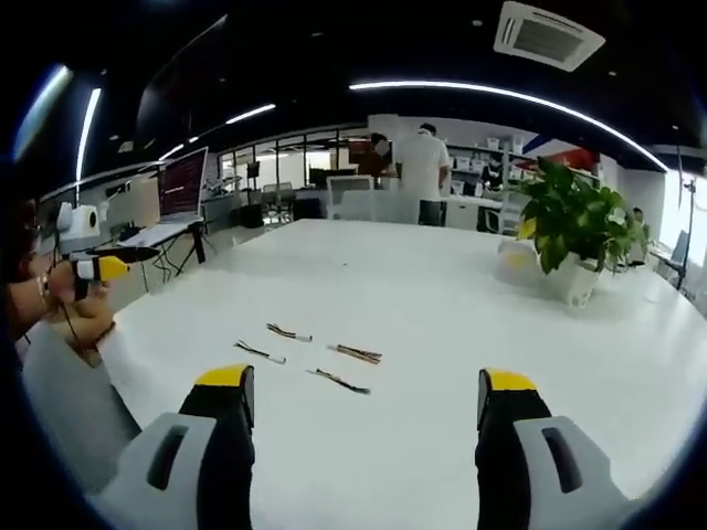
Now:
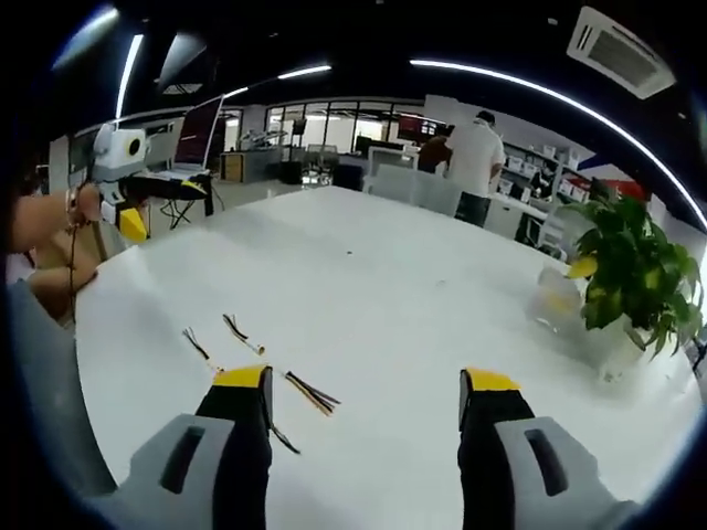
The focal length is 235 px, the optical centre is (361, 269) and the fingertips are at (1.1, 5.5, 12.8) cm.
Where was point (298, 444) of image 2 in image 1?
[364, 386]
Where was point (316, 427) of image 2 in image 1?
[372, 373]
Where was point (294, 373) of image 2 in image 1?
[343, 345]
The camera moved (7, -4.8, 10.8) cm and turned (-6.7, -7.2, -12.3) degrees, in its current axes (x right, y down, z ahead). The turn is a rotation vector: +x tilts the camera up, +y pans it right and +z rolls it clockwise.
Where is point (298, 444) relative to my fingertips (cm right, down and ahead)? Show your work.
Match in image 1: (364, 386)
Lens distortion: too large to triangulate
Depth by eye ≈ 17.0 cm
Right of the camera ≈ -5.9 cm
Down from the camera ≈ 16.6 cm
Offset = (right, down, depth) − fingertips = (-5.9, 16.6, 17.0) − (1.1, 5.5, 12.8) = (-7.0, 11.1, 4.2) cm
Between the fingers? no
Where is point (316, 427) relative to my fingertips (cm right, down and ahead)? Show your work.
Match in image 1: (372, 373)
Lens distortion: too large to triangulate
Depth by eye ≈ 18.9 cm
Right of the camera ≈ -4.4 cm
Down from the camera ≈ 15.6 cm
Offset = (right, down, depth) − fingertips = (-4.4, 15.6, 18.9) − (1.1, 5.5, 12.8) = (-5.5, 10.1, 6.1) cm
Between the fingers? no
